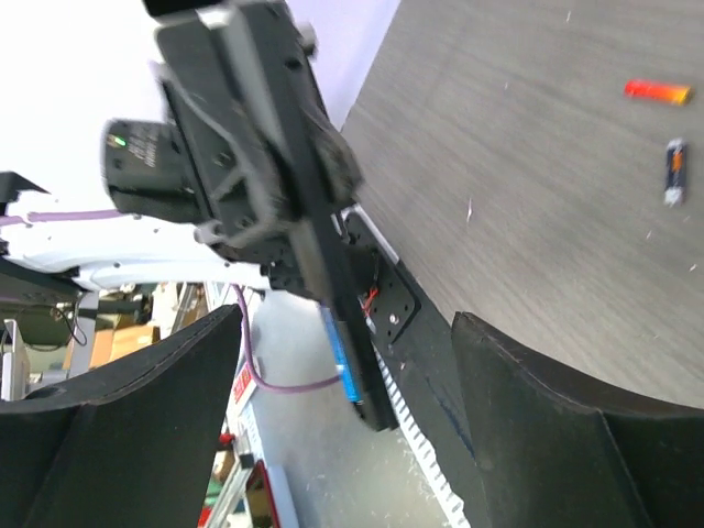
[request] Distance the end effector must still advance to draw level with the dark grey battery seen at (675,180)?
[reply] 137 mm
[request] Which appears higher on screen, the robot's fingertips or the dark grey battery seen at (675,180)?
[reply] the dark grey battery seen at (675,180)
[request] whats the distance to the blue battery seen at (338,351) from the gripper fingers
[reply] 15 mm
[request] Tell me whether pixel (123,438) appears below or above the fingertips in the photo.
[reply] below
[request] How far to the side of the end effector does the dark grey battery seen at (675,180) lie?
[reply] right 211 mm
